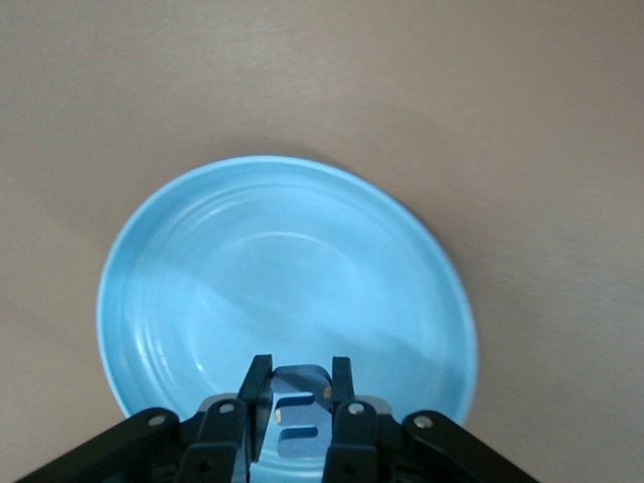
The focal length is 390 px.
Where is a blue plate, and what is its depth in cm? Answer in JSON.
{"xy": [278, 256], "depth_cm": 20.7}
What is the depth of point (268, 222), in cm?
20.2
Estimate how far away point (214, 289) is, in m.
0.219
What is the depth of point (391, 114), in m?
0.189
